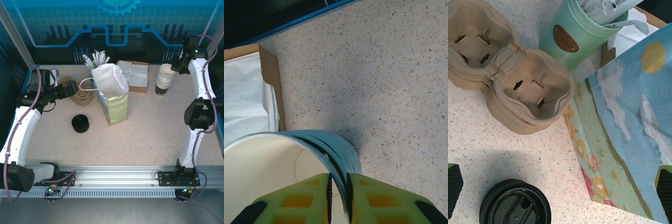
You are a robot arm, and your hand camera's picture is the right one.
The distance separating the pulp cup carriers at <498, 69> from the fingertips is 20.6 centimetres.
